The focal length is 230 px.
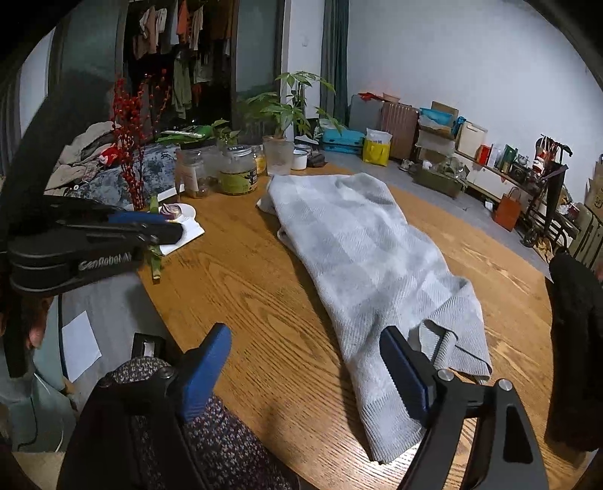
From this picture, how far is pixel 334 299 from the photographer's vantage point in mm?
276

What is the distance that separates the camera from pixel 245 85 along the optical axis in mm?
1714

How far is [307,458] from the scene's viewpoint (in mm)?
150

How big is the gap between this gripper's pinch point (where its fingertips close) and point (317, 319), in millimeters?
146

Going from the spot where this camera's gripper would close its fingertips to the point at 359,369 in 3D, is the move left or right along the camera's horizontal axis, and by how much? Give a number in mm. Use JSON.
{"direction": "right", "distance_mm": 57}

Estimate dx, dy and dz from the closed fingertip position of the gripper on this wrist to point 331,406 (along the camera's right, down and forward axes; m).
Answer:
(0.028, 0.103, 0.062)

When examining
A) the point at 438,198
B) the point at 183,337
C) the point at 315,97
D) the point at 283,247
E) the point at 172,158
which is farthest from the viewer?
the point at 315,97

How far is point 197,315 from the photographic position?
262 mm

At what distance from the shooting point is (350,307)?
0.882ft

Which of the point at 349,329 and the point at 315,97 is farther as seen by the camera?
the point at 315,97

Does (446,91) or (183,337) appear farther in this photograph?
(446,91)

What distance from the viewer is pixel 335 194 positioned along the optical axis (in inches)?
16.80

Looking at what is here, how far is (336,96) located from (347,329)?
2.973 meters

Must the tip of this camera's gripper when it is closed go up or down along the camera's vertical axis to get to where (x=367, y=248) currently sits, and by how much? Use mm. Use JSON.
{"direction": "up", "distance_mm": 56}

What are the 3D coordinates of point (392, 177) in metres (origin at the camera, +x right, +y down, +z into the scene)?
(0.804, -0.751, 1.848)

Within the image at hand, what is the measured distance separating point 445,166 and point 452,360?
79.40 inches

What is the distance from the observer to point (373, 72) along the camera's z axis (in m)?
1.920

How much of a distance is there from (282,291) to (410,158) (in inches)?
95.17

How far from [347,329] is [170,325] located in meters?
0.215

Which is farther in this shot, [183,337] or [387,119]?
[387,119]

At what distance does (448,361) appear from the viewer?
0.212 m

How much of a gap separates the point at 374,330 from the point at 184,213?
0.397 m

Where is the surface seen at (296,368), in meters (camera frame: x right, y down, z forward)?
(-0.005, 0.110, 0.221)

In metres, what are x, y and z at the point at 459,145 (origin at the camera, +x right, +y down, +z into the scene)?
(1.506, -1.109, 1.609)

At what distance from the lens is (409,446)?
0.491ft

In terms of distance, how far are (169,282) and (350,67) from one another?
3.100m

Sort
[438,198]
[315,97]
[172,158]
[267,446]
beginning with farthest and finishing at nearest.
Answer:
[315,97]
[438,198]
[172,158]
[267,446]
